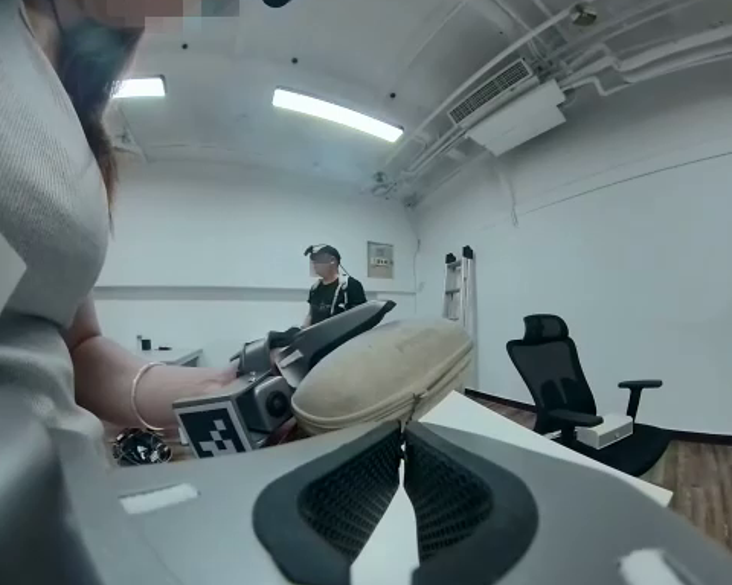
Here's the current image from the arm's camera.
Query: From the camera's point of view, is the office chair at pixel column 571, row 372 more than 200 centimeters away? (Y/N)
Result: N
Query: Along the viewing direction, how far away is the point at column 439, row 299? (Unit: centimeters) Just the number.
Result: 302.6
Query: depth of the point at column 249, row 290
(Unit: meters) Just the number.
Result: 2.663
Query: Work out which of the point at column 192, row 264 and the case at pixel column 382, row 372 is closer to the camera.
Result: case at pixel column 382, row 372
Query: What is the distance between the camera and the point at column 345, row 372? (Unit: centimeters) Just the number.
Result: 13.1
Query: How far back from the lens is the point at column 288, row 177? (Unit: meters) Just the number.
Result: 2.975
